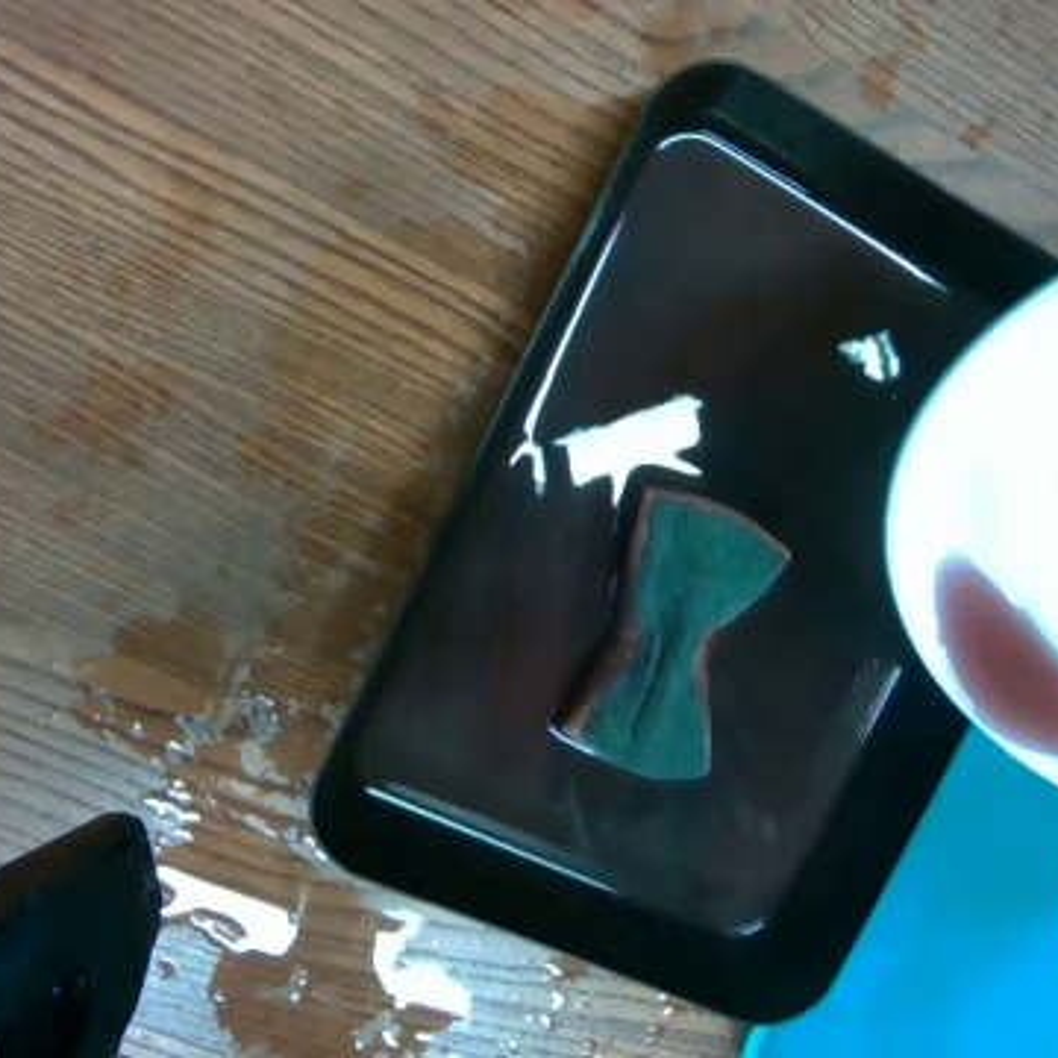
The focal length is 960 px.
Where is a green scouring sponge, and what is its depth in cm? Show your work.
Location: (706, 562)
Endpoints: (623, 765), (724, 505)
Size in the image = sqrt((724 - 623)**2 + (765 - 505)**2) = 279 px
Physical size ~ 9.5 cm
Depth = focal length * physical size / size in the image = 960 * 9.5 / 279 = 32.7 cm
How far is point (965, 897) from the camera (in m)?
0.37
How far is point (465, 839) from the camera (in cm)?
33.6
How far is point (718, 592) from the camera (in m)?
0.31
